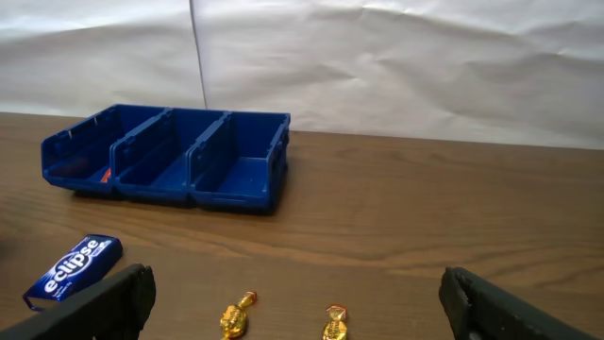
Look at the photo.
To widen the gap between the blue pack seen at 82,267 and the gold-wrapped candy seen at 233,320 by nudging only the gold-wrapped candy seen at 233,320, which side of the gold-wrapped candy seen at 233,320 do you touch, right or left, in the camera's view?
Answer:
Left
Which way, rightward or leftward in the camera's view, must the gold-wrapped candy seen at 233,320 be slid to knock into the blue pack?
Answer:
Leftward
